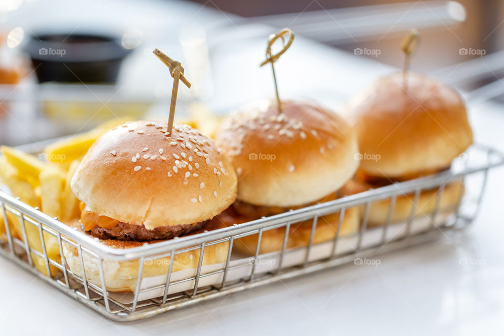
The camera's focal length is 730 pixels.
(1) Along its longest axis, how long is the golden brown bun located at (130, 268)? Tell me briefly.
Solution: around 6.5cm
(2) Tell me which of the dark sauce bowl located at (76, 57) and the french fry located at (77, 144) is more distant from the lens. Tell me briefly.
Solution: The dark sauce bowl is deeper.
(3) Measure how far the golden brown bun located at (130, 268) and the french fry located at (77, 144) are from each other. Tell me briefly.
Solution: 8.4cm
(4) The dark sauce bowl located at (76, 57): how long? Tell me briefly.
Solution: It's 6.4cm long.
